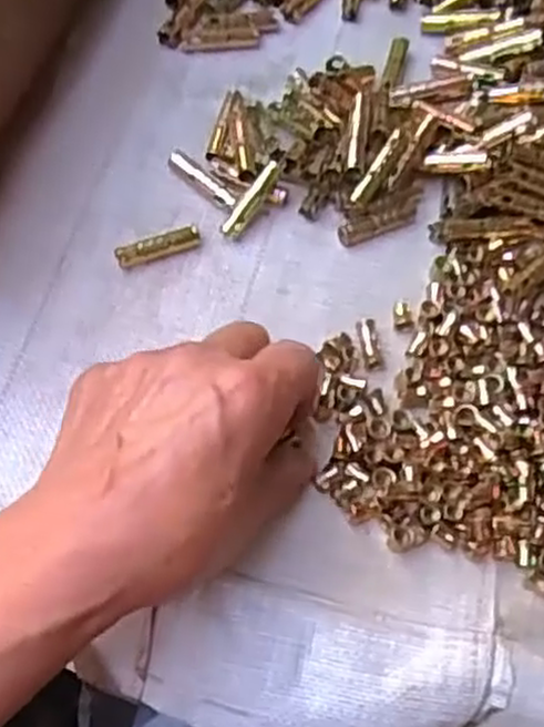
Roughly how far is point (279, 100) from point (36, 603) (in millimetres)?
290

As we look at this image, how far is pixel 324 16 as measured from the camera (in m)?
0.46

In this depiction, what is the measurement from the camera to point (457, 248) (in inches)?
15.44

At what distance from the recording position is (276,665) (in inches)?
11.95

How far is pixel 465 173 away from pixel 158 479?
0.23 m

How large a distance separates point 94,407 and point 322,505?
0.11 meters

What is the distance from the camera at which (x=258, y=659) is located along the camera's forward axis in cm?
30.3

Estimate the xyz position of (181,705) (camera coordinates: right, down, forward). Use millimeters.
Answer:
(-35, 132, 303)

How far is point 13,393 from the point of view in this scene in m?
0.34

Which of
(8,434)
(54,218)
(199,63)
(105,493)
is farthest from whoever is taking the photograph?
(199,63)

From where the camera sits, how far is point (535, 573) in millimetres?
329

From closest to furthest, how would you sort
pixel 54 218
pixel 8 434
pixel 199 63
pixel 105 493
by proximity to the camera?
pixel 105 493 → pixel 8 434 → pixel 54 218 → pixel 199 63

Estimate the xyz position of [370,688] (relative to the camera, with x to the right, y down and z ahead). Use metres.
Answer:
(0.038, 0.124, 0.303)

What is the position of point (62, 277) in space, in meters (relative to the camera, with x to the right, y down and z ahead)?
(-0.094, -0.038, 0.365)

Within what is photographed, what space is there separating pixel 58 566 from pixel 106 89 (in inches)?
10.74

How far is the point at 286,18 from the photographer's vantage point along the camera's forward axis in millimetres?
448

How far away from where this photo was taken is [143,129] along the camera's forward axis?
41.4cm

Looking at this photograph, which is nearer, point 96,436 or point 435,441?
point 96,436

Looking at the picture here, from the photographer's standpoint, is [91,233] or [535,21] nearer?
[91,233]

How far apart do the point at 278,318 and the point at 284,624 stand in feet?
0.45

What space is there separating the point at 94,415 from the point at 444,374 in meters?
0.16

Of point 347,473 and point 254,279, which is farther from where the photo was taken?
point 254,279

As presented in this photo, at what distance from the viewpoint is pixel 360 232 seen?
39.4 cm
